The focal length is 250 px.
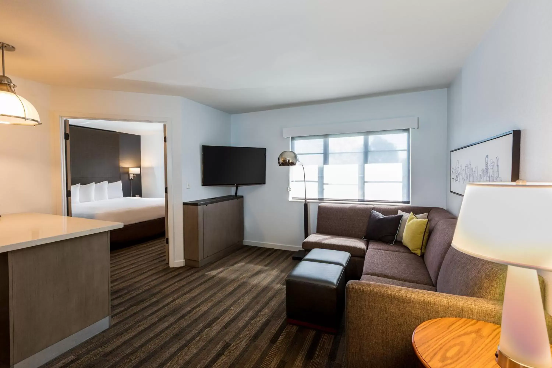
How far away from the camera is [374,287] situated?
143 centimetres

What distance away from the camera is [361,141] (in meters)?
3.92

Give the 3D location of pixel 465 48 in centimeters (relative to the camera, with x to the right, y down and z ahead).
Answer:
(168, -120, 225)

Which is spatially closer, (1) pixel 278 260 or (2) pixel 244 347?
(2) pixel 244 347

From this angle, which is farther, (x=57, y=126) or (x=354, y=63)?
(x=57, y=126)

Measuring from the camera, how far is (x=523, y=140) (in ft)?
4.74

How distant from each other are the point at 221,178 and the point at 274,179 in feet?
3.06

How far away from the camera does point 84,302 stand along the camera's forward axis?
6.74 feet

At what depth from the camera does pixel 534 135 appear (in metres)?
1.33

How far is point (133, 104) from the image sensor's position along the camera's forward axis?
3.42 m

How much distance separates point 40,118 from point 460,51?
465 centimetres

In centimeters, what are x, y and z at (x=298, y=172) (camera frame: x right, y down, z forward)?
(39, -21, 441)

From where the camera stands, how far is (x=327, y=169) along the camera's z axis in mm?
4180

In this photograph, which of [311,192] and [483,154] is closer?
[483,154]

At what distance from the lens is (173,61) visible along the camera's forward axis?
252 centimetres

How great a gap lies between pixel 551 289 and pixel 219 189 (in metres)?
4.05

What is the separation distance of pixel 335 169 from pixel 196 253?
248 centimetres

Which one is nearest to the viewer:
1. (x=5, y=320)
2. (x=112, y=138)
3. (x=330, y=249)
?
(x=5, y=320)

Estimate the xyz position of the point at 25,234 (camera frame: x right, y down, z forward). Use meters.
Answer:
(-1.78, 0.36, 1.80)

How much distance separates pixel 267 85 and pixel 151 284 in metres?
2.82

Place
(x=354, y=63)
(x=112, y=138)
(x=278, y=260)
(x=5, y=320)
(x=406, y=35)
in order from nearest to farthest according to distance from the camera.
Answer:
(x=5, y=320) → (x=406, y=35) → (x=354, y=63) → (x=278, y=260) → (x=112, y=138)

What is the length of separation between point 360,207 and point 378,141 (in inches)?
41.0

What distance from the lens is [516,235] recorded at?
771 millimetres
